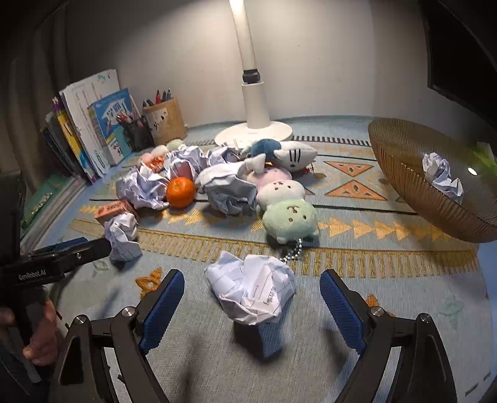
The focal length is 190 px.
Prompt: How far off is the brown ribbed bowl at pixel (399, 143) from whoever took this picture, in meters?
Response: 0.237 meters

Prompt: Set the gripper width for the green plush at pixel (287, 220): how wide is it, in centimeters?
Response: 5.0 centimeters

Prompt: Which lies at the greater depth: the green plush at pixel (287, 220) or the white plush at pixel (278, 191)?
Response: the white plush

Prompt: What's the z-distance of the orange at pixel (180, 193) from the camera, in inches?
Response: 8.7 inches

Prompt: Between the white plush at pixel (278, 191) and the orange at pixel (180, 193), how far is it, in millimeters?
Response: 118 millimeters

